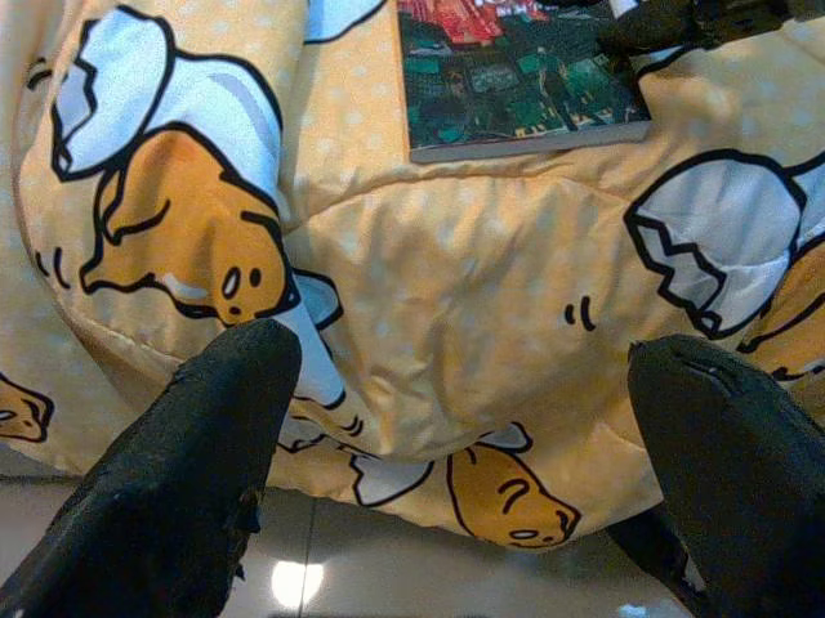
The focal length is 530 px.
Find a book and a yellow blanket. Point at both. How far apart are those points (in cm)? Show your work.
Book: at (508, 76), depth ≈ 33.3 cm
Yellow blanket: at (208, 174), depth ≈ 30.9 cm
Offset across the image ≈ 19.3 cm
Depth offset = 33.3 - 30.9 = 2.4 cm
Straight-line distance = sqrt(offset across the image^2 + depth offset^2) = sqrt(19.3^2 + 2.4^2) = 19.4 cm
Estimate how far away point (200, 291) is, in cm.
34.2
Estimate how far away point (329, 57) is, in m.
0.362
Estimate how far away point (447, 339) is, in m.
0.360
